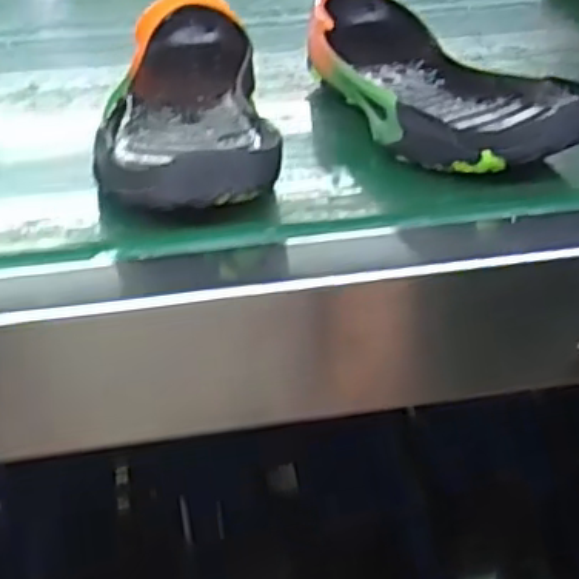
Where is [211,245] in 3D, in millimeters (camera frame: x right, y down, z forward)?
(-37, -21, 438)

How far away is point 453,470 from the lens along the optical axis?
0.834 m

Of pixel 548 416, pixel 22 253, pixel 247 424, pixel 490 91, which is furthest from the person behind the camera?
pixel 247 424

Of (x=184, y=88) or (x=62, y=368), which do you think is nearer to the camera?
(x=184, y=88)

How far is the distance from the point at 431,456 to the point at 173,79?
447 mm

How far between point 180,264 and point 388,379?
0.474 m

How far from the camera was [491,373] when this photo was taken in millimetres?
816

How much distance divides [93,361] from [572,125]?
0.655m

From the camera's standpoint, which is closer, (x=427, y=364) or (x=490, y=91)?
(x=490, y=91)

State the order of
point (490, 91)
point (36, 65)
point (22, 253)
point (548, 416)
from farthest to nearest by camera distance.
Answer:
point (548, 416), point (36, 65), point (490, 91), point (22, 253)

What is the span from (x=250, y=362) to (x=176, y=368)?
8.1 centimetres

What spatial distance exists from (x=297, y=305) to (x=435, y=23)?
1.163 feet

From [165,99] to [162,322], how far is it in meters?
0.468

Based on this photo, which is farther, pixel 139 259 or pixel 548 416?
pixel 548 416

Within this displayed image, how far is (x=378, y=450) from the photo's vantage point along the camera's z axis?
0.876 m

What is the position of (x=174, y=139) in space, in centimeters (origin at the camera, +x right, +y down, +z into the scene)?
(-6.4, -8.4, 50.4)

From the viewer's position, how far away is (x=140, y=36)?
0.581 m

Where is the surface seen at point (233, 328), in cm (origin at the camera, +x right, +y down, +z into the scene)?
(-6.0, 4.1, 97.2)

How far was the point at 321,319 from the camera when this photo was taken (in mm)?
965

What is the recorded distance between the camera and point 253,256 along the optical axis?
1.491ft

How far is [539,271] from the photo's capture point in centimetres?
80.2

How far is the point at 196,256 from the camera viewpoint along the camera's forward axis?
17.57 inches

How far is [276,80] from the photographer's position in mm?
618
